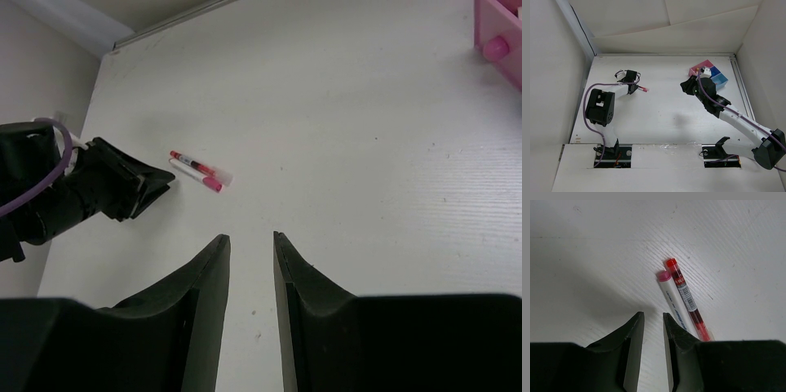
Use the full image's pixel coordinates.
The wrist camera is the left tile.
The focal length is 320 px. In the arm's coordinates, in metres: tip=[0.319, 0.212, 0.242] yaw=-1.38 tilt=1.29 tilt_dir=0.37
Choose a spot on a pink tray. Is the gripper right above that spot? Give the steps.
Pink tray: at (497, 24)
Spot straight below the gripper: (373, 282)
Offset right in the picture ≈ 0.144 m
Offset up in the picture ≈ 0.191 m
Picture right, in the arm's axes = (cos(yaw), sin(yaw)) = (cos(-1.38), sin(-1.38)) = (0.190, -0.982)
Picture up, in the arm's axes = (-sin(yaw), cos(yaw)) = (0.982, 0.190)
Move = offset right × picture right + offset up × picture up = 0.144 × (0.190, -0.982) + 0.191 × (0.982, 0.190) = (0.215, -0.105) m
New position = tip + move = (0.319, 0.212) + (0.215, -0.105) = (0.534, 0.107) m
Distance to move = √(0.215² + (-0.105)²) = 0.239 m
Lined up (within 0.02 m)? 0.239 ≥ 0.02, so no
